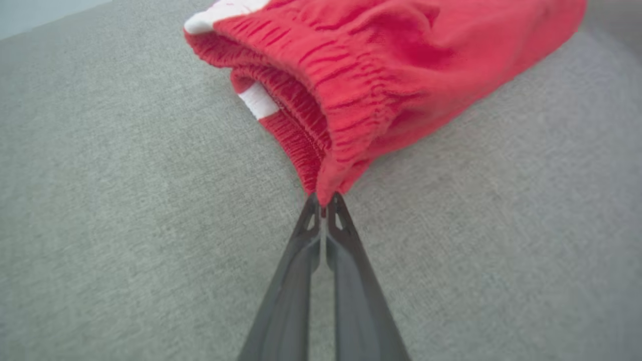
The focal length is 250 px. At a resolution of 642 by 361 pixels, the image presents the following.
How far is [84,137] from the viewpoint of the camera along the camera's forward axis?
0.427 ft

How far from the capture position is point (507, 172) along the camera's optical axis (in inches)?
5.04

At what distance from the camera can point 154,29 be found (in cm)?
17.2

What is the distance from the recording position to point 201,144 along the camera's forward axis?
12.7 cm

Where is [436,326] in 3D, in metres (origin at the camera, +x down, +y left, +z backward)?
(0.064, -0.049, -0.102)

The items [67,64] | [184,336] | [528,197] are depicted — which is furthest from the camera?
[67,64]

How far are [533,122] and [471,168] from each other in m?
0.057

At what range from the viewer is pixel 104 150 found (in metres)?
0.126

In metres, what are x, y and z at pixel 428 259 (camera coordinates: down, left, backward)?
(0.038, -0.049, -0.110)

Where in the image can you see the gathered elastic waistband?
(321, 100)

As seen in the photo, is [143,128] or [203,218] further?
[143,128]

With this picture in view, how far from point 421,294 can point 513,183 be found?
0.254 ft

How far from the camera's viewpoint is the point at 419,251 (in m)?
0.111

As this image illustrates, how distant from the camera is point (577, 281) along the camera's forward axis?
0.113 m

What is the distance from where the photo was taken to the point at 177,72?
15.0 cm

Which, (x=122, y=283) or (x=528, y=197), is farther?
(x=528, y=197)

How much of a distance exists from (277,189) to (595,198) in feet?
0.567
